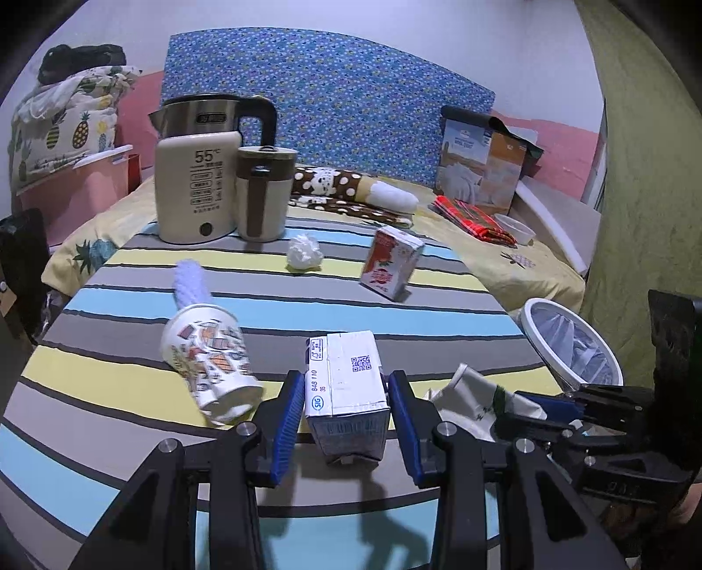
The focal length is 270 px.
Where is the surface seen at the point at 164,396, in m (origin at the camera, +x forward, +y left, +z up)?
(0.156, 0.134, -0.065)

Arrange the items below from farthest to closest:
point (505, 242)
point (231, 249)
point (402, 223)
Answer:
point (505, 242) > point (402, 223) > point (231, 249)

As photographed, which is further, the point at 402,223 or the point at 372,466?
the point at 402,223

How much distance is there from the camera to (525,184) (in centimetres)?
117.2

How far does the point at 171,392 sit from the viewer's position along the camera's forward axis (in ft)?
0.529

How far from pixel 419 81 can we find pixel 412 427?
67.00 inches

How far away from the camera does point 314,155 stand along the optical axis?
1.283 metres

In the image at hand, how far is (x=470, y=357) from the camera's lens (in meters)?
0.260

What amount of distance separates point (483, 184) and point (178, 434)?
1.437 metres

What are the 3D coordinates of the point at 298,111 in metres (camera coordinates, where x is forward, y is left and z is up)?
(1.111, 0.260, 1.013)

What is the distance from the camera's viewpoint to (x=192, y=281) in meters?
0.218

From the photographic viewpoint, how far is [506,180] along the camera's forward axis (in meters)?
1.140

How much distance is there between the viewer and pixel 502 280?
2.324 ft

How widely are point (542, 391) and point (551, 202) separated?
1305 mm

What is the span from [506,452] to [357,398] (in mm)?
66

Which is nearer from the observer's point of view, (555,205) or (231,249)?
(231,249)

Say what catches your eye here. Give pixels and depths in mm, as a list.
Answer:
- kettle (198, 176): 288 mm
- mug (263, 193): 298 mm
- crumpled tissue (303, 252): 313 mm
- striped table (307, 316): 264 mm
- liner (571, 347): 407 mm
- patterned paper cup (206, 355): 153 mm

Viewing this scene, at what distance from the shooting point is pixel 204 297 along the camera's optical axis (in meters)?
0.212
